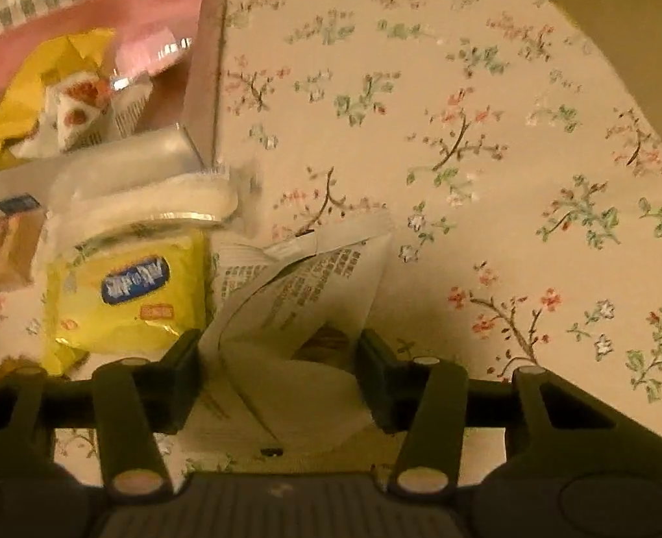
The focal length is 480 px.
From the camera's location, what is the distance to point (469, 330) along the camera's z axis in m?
0.206

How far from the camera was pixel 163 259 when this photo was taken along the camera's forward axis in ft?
0.692

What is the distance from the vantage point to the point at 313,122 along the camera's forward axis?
0.897 feet

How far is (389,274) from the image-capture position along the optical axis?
8.78 inches

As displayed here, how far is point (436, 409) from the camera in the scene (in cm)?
8.0

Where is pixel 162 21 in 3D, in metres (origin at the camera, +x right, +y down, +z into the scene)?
(-0.138, -0.206, 0.348)

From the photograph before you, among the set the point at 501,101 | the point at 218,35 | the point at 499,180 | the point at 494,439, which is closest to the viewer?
the point at 494,439

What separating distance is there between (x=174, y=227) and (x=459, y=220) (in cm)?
14.0

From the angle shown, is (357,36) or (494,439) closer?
(494,439)

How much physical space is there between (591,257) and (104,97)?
276 mm

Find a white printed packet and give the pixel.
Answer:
(302, 288)

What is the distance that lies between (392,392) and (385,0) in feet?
1.076

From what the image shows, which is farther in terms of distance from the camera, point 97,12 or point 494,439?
point 97,12

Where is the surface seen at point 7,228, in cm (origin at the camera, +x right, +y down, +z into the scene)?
(-18.9, -2.1, 23.7)

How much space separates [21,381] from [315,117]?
23.4 cm

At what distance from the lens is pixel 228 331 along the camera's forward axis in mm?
129

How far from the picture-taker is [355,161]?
0.842ft

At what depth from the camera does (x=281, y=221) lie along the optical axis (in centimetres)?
24.3
